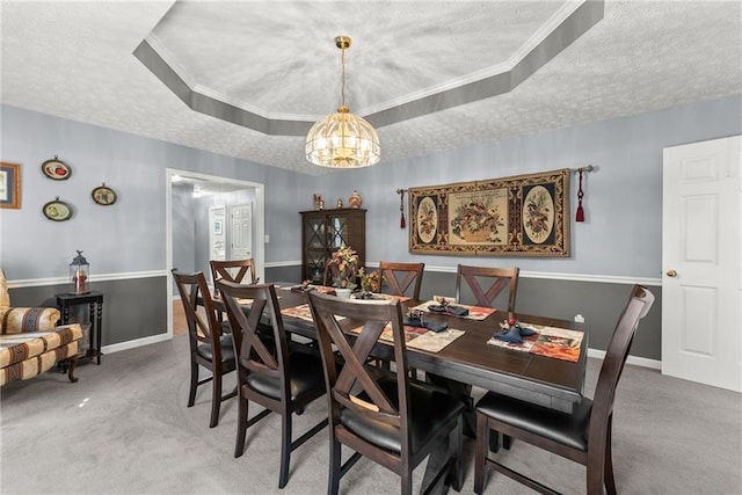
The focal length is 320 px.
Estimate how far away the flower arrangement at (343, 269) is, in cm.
239.5
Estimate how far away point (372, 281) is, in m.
2.49
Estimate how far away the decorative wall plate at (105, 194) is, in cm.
340.2
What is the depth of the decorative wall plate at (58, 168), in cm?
310.9
